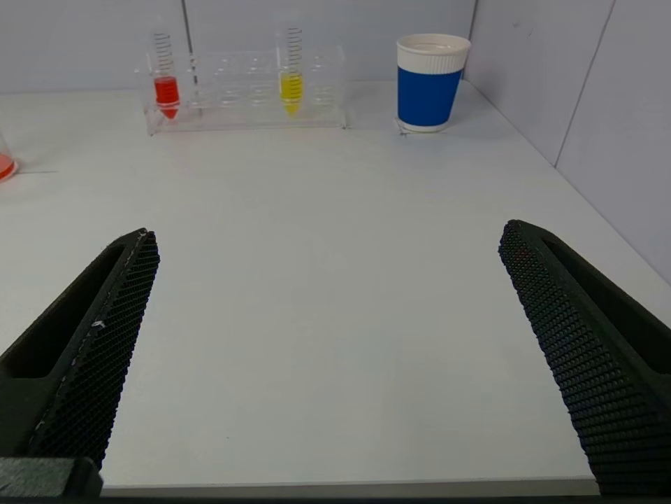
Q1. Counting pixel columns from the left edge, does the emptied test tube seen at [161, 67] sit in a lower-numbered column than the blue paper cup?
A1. Yes.

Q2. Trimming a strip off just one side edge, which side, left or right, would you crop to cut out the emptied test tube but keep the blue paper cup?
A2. Left.

